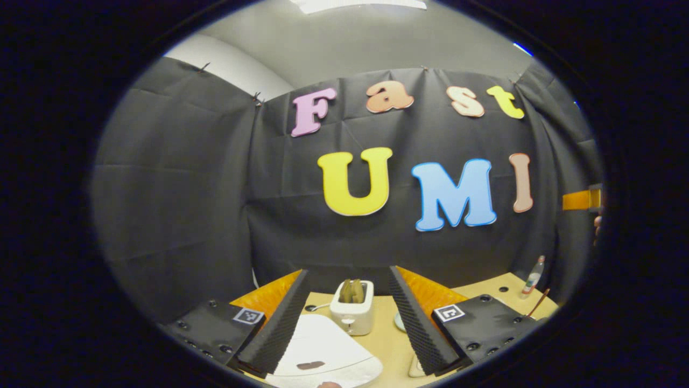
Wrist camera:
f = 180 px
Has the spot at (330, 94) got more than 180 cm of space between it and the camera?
No
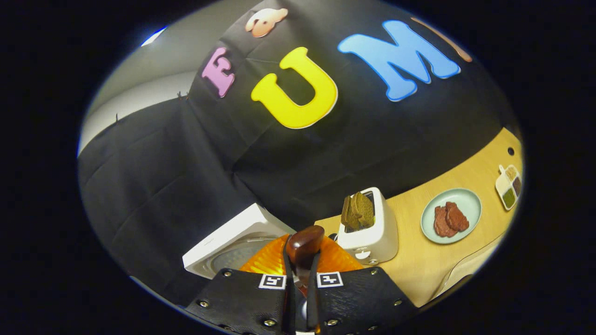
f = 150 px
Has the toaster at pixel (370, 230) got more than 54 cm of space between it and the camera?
No
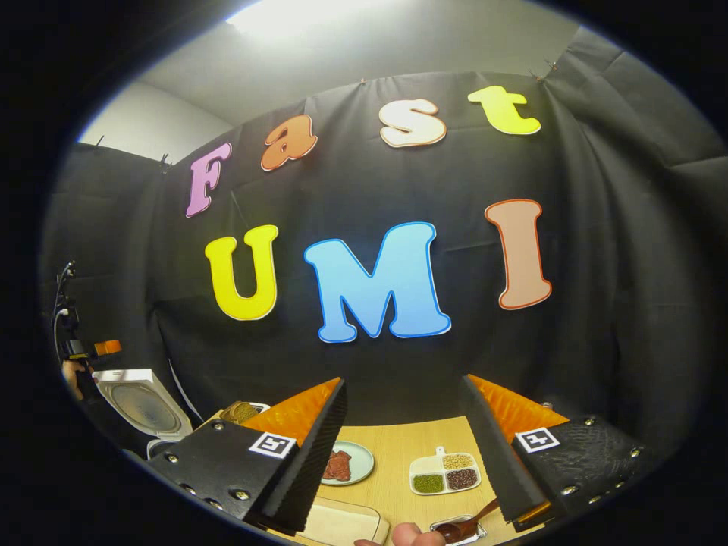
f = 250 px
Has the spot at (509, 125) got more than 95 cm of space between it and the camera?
No
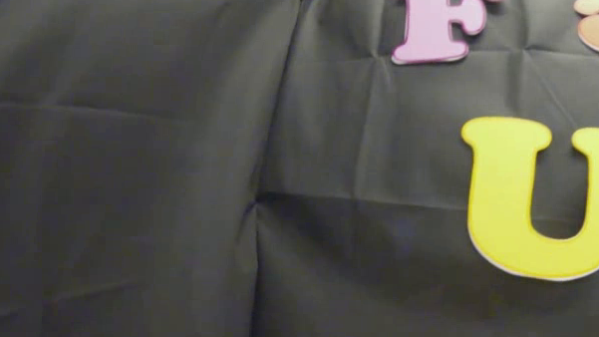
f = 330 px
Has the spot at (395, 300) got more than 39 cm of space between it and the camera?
Yes
